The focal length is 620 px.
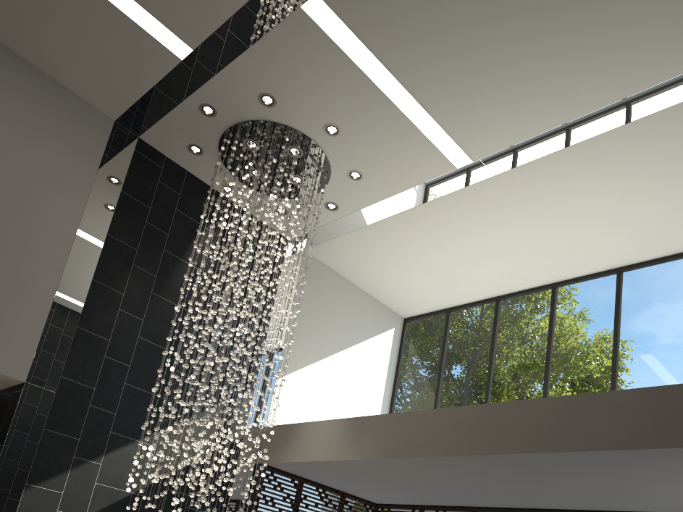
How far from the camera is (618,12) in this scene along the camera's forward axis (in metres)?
5.38

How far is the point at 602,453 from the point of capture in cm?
475

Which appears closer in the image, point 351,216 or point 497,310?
point 351,216

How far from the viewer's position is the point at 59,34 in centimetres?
662

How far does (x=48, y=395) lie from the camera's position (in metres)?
6.06

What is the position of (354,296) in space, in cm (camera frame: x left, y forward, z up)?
(-20, 970, -62)

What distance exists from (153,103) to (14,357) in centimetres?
303

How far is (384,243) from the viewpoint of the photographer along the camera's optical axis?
28.4 ft

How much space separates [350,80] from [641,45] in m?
2.46

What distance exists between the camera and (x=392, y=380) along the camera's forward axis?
9867 mm

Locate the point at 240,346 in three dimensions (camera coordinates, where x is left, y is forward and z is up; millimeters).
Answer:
(967, 5979, -856)

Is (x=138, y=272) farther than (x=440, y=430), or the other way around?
(x=138, y=272)

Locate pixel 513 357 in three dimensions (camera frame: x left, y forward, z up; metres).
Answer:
(-2.38, 8.55, -1.37)

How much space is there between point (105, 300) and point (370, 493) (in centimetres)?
422

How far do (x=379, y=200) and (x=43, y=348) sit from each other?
412cm

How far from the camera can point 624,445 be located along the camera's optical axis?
459 centimetres

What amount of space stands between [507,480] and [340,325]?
387 centimetres

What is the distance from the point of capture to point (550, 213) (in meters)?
7.51

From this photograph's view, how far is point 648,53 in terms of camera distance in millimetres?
5608

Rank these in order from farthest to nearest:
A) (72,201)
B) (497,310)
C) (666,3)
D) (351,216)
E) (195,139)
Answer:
(497,310) → (351,216) → (195,139) → (72,201) → (666,3)

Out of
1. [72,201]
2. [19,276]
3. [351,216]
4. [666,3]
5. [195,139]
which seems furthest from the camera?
[351,216]

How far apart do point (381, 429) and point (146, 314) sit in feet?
9.67

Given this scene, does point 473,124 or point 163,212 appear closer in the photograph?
point 473,124
